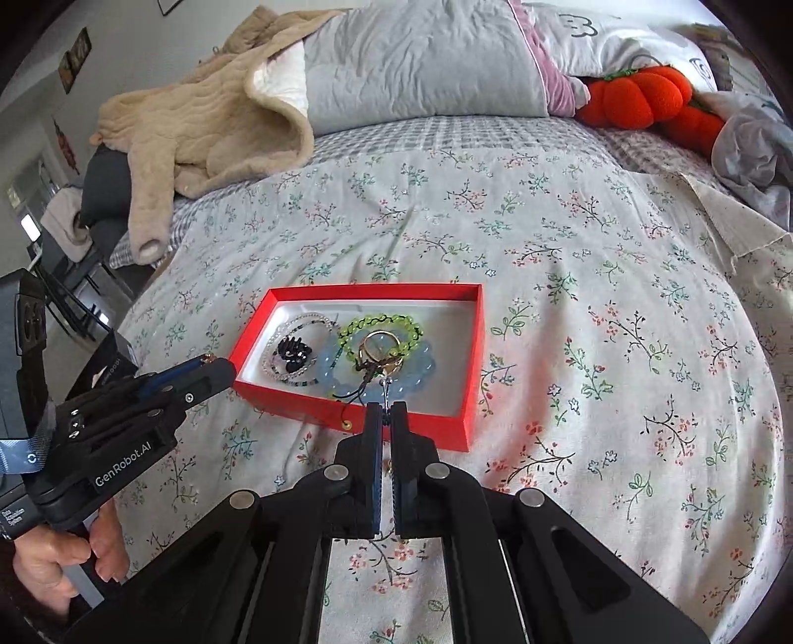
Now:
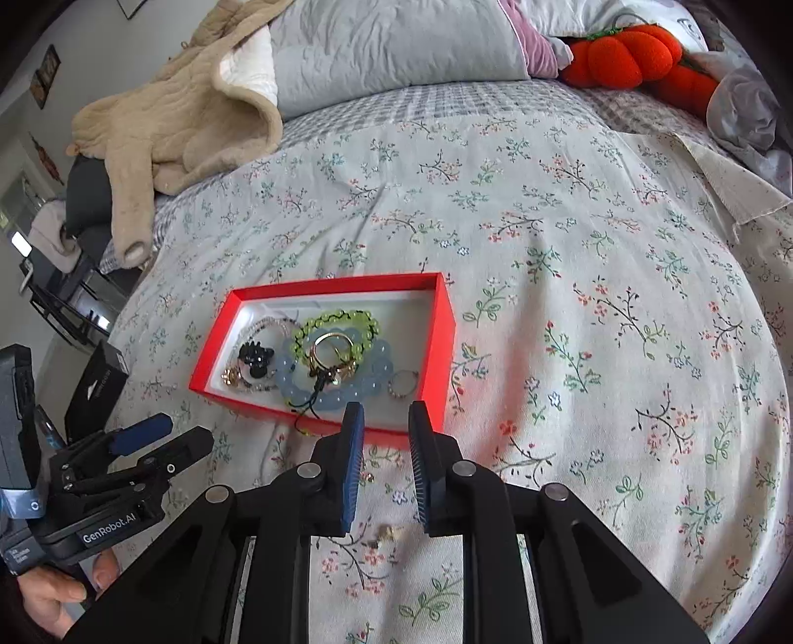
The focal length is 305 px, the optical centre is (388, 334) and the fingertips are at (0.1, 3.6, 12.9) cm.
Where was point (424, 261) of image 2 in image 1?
[455, 279]
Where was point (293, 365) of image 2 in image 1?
[333, 362]
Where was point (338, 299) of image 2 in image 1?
[380, 305]
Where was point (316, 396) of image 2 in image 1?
[365, 387]
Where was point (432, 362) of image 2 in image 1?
[475, 361]
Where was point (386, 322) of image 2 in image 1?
[428, 327]
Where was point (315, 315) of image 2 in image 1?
[358, 317]
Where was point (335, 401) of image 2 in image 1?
[380, 395]
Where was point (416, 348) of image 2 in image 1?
[457, 350]
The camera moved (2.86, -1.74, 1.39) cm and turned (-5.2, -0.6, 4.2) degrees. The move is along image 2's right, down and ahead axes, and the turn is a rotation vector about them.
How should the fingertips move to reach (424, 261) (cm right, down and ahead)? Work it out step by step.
Same point in image 1: (455, 279)
Lens distortion: small
With the camera's turn undone = (455, 279) rotated by (5.2, 0.6, -4.2) degrees = (455, 245)
Disparity in x = 455 - 424 = 31 px
Pixels from centre = 455 - 388 = 67 px
Depth = (focal length * move right - pixels from centre * move ahead) / disparity = (305 * 2.86 - 67 * 1.39) / 31 = (872.3 - 93.13) / 31 = 779.17 / 31 = 25.1 cm
Right of the camera ~ 3.1 cm
Down from the camera ~ -6.1 cm
From the fingertips = (right, down, depth) - fingertips = (3.1, -6.1, 25.1) - (0.1, 3.6, 12.9) = (3.0, -9.7, 12.2) cm
Between the fingers? no
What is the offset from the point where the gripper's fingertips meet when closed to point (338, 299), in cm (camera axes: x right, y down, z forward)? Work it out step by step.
Same point in image 1: (380, 305)
Lens distortion: small
With the camera's turn undone = (380, 305) rotated by (5.2, 0.6, -4.2) degrees = (380, 277)
Disparity in x = 380 - 338 = 42 px
Pixels from centre = 380 - 388 = -8 px
Depth = (focal length * move right - pixels from centre * move ahead) / disparity = (305 * 2.86 - (-8) * 1.39) / 42 = (872.3 - (-11.12)) / 42 = 883.42 / 42 = 21.0 cm
Right of the camera = (x - centre x) * depth / focal length = (338 - 388) * 21.0 / 305 = -3.4 cm
Down from the camera = (y - centre y) * depth / focal length = (299 - 334) * 21.0 / 305 = -2.4 cm
From the fingertips = (right, down, depth) - fingertips = (-3.4, -2.4, 21.0) - (0.1, 3.6, 12.9) = (-3.5, -6.0, 8.1) cm
Between the fingers? no
